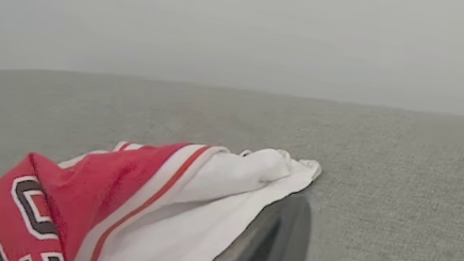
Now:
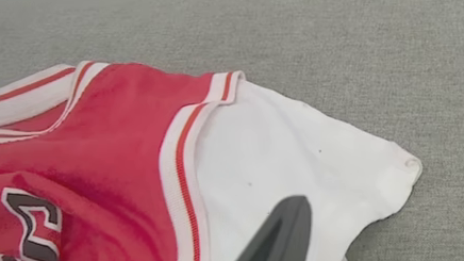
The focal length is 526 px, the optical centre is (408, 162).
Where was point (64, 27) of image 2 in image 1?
[306, 138]
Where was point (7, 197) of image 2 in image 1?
out of view
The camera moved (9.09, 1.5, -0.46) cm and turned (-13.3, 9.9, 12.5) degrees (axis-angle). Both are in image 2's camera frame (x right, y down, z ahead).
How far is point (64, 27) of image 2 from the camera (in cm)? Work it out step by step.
Same point in image 1: (306, 138)
Lens distortion: too large to triangulate
Depth by eye ≈ 37.2 cm
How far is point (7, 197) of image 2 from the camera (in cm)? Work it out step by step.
Same point in image 1: out of view, so can't triangulate
Depth by eye ≈ 23.0 cm
